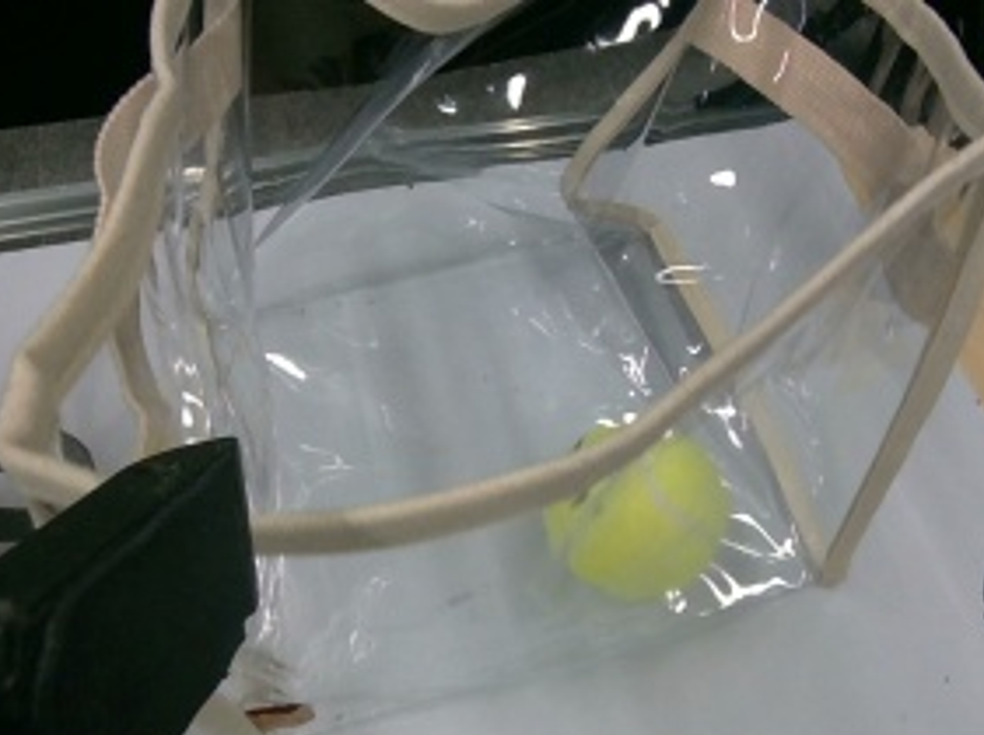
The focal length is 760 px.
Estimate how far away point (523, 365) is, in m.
0.37
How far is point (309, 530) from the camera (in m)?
0.10
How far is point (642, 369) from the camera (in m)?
0.37
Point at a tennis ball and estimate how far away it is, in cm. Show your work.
Pixel: (635, 533)
Edges: (576, 570), (720, 484)
Size in pixels = √((720 - 576)² + (570 - 484)²) = 168 px
Physical size ≈ 6.4 cm
Depth = focal length · physical size / size in pixels = 760 · 6.4 / 168 = 29.0 cm
